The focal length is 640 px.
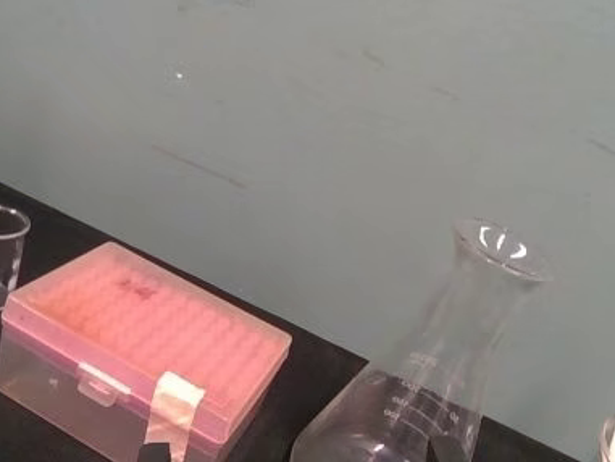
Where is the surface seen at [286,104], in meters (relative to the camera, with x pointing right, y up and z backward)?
(-0.023, 0.131, -0.662)

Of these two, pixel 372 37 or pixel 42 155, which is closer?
pixel 372 37

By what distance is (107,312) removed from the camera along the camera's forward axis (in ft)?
0.963

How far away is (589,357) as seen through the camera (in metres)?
0.663

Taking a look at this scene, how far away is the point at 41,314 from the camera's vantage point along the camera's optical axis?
10.64 inches

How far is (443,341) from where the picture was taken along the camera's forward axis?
0.869 feet

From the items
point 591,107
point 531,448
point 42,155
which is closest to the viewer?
point 531,448

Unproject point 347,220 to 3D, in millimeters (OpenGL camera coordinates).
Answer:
(42, 11, -685)

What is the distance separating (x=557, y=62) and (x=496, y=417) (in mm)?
377

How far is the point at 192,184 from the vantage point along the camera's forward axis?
72.1 cm

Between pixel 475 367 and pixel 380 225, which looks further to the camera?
pixel 380 225

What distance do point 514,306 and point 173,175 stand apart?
0.531 m

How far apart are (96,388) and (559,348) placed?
1.760 feet

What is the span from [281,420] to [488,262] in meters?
0.159

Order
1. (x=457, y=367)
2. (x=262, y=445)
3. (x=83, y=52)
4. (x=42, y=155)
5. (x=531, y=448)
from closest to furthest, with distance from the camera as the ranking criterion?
(x=457, y=367) → (x=262, y=445) → (x=531, y=448) → (x=83, y=52) → (x=42, y=155)

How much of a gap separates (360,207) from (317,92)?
12.7cm

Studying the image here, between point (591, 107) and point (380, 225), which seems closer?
point (591, 107)

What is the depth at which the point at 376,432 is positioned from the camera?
0.899 ft

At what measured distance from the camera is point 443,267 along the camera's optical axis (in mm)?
674

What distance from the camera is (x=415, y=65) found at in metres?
0.618

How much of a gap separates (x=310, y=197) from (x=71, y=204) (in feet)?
1.015

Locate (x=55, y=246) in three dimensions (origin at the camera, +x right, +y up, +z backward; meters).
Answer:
(-0.170, -0.010, -0.418)

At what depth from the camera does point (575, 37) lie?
57.5 centimetres
